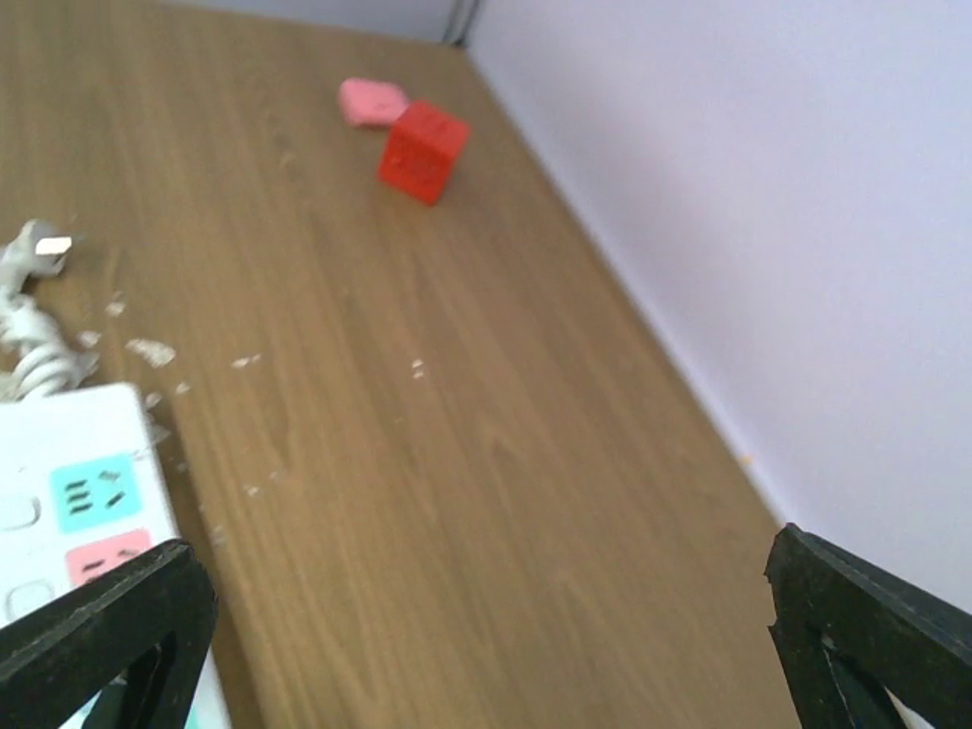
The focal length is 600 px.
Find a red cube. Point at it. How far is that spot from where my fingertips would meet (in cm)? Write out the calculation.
Where the fingertips would meet: at (491, 571), depth ~ 9.6 cm
Red cube: at (427, 137), depth ~ 51.4 cm
Ahead = object depth - fingertip depth = 51.4 - 9.6 = 41.8 cm
Right of the fingertips ~ -5.3 cm
Down from the fingertips ~ -23.2 cm
Straight-line distance = sqrt(ahead**2 + right**2 + down**2) = sqrt(41.8**2 + (-5.3)**2 + (-23.2)**2) = 48.1 cm
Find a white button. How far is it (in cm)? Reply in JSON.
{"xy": [18, 509], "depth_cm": 27.0}
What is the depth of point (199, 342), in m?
0.387
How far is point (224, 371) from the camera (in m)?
0.383
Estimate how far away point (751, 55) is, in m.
0.479
